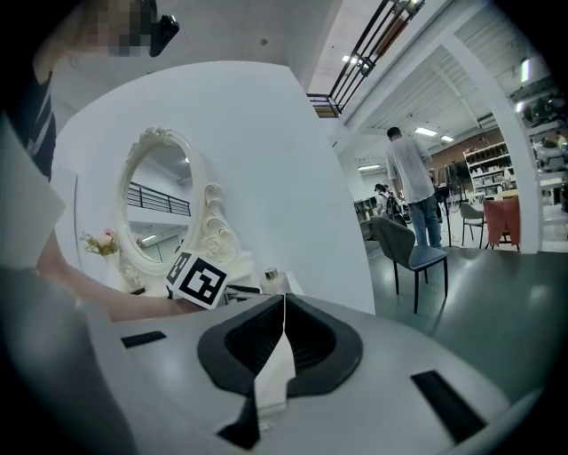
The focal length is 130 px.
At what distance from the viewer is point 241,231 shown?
51.7 cm

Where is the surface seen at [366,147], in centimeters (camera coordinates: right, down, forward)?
(214.7, -212.5, 290.4)

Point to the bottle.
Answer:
[272,281]

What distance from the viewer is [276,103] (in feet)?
1.839

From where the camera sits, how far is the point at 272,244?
53.7 cm

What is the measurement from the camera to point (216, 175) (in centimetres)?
50.7

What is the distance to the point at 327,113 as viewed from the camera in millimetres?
2243

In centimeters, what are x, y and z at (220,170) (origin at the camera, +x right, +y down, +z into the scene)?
(-26.9, -24.3, 51.0)

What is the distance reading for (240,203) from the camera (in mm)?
521

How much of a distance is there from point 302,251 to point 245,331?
1.659 ft

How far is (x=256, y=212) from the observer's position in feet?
1.740

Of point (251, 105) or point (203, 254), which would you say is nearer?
point (203, 254)

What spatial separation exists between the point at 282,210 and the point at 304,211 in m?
0.095

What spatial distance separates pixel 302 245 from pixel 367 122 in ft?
9.179

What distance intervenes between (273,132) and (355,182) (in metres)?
3.699

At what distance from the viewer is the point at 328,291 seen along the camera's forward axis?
22.46 inches

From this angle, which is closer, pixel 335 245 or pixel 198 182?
pixel 198 182

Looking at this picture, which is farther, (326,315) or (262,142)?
(262,142)
